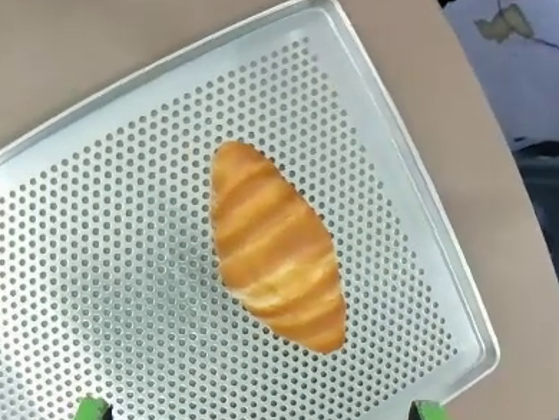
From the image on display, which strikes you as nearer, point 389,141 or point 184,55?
point 184,55

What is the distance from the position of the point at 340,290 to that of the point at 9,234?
21.7 centimetres

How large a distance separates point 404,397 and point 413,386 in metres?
0.011

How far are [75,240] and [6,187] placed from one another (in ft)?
0.193

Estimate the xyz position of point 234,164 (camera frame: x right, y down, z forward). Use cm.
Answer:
(-2.7, -2.8, 30.9)

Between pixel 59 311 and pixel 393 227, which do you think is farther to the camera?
pixel 393 227

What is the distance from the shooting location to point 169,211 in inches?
12.91

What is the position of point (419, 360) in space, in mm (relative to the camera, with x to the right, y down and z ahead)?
(105, 110, 364)

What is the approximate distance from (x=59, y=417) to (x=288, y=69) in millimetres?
283

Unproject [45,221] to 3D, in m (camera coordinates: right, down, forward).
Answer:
(-0.150, 0.005, 0.310)

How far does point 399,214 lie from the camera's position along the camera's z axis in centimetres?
36.0

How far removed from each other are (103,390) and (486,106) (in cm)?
34.8

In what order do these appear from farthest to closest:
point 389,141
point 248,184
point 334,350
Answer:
1. point 389,141
2. point 334,350
3. point 248,184

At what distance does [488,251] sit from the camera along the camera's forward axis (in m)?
0.378

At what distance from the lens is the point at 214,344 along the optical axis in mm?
333

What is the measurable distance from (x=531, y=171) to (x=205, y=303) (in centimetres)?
95.6

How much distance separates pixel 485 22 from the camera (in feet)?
4.545

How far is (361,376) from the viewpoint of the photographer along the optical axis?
355 mm

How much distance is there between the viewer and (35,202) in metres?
0.309

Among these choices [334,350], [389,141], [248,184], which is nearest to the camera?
[248,184]

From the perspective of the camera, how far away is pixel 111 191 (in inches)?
12.57

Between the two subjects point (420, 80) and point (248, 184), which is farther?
point (420, 80)

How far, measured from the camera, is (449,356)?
37.0 centimetres
